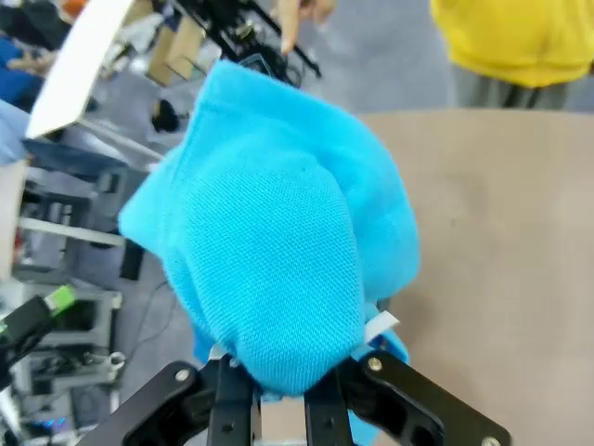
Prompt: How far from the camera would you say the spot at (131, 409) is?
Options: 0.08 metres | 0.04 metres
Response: 0.08 metres

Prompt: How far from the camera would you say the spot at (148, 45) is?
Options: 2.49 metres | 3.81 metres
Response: 2.49 metres

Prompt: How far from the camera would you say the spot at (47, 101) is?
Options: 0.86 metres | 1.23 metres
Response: 1.23 metres

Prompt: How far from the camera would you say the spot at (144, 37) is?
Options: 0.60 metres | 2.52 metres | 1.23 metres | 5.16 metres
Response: 2.52 metres

